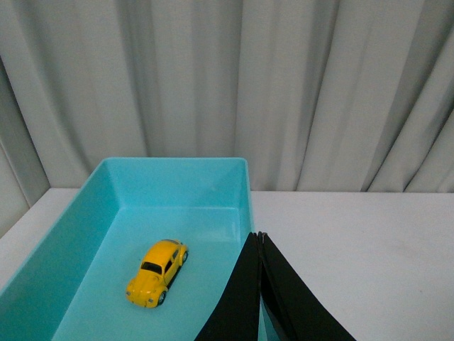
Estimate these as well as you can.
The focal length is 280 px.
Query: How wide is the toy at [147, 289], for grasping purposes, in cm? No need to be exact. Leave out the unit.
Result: 5
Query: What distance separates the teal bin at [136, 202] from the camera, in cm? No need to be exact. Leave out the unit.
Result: 52
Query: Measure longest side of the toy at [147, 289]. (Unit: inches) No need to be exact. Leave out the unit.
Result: 4
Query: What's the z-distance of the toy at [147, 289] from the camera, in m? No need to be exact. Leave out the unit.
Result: 0.35
